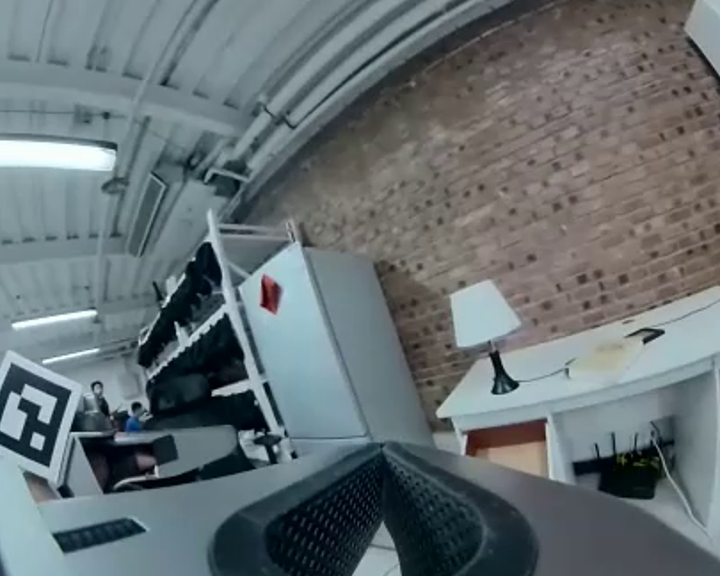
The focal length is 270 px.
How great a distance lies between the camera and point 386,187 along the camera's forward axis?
5.109 ft

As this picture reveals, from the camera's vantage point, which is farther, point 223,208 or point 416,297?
point 223,208

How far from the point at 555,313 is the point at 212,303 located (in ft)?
6.67

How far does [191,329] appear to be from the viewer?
6.438 feet

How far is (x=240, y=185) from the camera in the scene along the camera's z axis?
2120 mm

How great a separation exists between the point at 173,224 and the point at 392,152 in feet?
6.97

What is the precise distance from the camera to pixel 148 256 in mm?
2822

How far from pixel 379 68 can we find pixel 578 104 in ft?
3.66

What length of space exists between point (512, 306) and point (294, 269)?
105.2 centimetres

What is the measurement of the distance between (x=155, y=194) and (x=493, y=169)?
2.41 meters

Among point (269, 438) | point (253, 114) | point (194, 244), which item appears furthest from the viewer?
point (194, 244)

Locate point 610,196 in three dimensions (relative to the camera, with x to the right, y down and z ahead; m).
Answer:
(1.115, -0.443, 0.891)

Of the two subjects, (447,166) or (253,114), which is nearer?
(447,166)

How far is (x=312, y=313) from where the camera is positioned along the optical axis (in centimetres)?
111.6

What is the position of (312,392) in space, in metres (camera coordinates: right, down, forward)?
(-0.225, 0.470, 1.167)

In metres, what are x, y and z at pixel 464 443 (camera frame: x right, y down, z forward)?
(0.364, 0.553, 0.815)

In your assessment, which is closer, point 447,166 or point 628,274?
point 628,274

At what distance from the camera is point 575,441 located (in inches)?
37.50

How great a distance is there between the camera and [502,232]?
1206 millimetres

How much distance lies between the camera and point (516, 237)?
116.6cm

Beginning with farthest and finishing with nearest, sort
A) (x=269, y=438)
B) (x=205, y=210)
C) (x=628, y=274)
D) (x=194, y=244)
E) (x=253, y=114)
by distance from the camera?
(x=194, y=244) > (x=205, y=210) > (x=253, y=114) > (x=269, y=438) > (x=628, y=274)

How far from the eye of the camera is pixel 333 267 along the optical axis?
4.167 feet

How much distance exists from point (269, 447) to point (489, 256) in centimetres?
151.1
